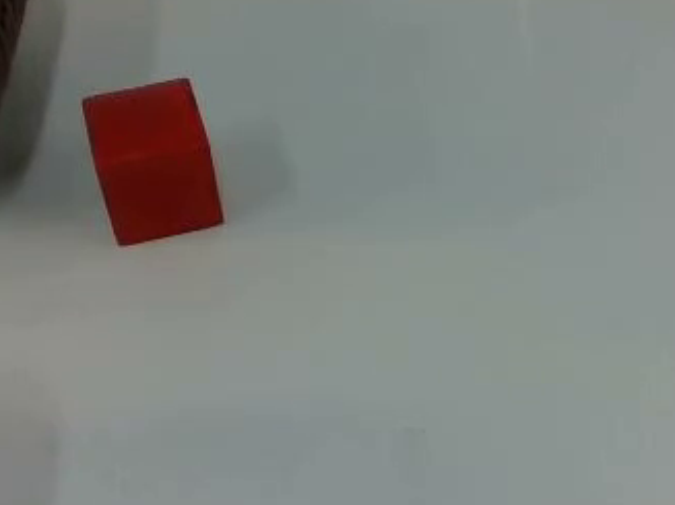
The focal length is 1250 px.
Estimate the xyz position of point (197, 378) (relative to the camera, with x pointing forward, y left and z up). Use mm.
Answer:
(514, 58, -52)

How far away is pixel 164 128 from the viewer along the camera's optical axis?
553 mm

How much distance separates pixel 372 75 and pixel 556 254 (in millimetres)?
157

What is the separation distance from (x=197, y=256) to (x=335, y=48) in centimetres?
16.3

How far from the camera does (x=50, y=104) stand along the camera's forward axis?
65.4cm

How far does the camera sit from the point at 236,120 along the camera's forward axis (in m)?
0.634

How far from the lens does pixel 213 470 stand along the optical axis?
47.9 cm

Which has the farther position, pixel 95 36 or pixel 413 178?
pixel 95 36

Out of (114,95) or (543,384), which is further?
(114,95)

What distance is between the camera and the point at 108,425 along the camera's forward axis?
0.499 metres

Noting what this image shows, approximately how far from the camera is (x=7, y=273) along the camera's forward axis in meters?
0.567

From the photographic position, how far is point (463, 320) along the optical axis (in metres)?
0.526

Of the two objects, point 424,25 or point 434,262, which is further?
point 424,25

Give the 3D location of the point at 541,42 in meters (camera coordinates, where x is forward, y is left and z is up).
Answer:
(0.662, -0.106, 0.108)

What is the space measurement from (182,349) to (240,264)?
5.3cm

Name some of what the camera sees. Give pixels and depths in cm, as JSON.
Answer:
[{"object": "red cube", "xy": [151, 161], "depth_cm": 54.5}]

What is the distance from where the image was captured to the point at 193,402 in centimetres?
50.5

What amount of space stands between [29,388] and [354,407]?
134 mm
